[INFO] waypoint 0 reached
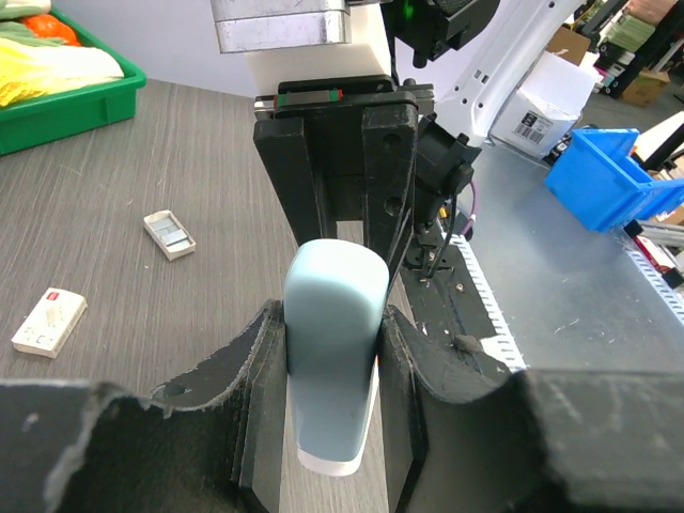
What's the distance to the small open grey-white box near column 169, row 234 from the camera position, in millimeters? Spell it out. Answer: four hundred forty-six millimetres
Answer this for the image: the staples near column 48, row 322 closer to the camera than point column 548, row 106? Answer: yes
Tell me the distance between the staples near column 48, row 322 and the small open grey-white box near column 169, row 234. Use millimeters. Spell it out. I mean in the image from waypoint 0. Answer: one hundred forty-two millimetres
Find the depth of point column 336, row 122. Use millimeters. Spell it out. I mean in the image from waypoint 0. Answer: one hundred eighty-one millimetres
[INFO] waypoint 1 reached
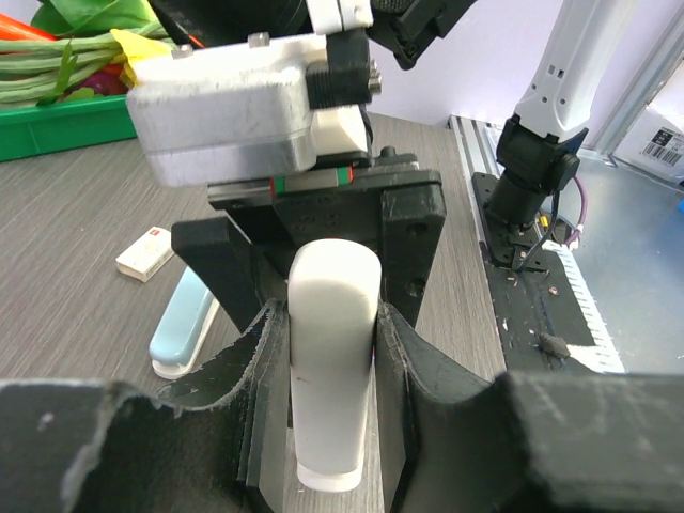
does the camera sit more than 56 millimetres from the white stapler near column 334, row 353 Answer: yes
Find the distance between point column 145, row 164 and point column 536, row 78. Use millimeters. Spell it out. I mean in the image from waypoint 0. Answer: six hundred ninety-seven millimetres
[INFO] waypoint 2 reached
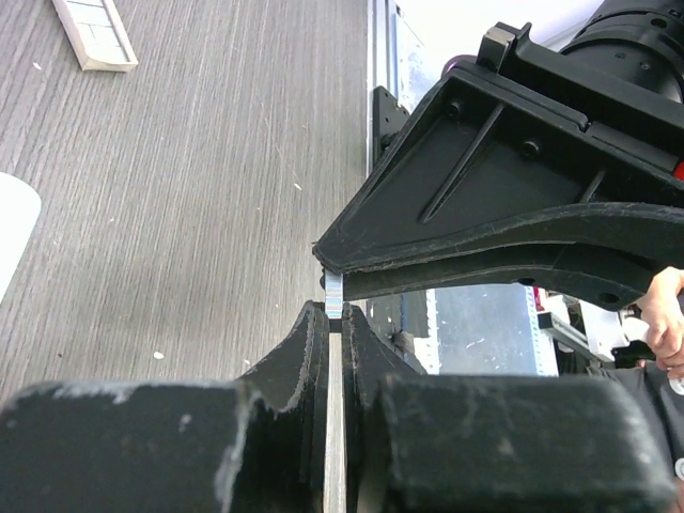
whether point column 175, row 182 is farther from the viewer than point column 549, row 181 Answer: yes
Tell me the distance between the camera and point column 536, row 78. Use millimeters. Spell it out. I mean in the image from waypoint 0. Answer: seven hundred eighty millimetres
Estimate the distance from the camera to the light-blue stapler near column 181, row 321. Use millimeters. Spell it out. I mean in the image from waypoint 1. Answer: three hundred nineteen millimetres
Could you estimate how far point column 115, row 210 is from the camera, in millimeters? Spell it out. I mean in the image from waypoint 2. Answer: two hundred forty-one millimetres
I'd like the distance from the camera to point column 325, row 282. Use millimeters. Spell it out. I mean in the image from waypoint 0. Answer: one hundred eleven millimetres
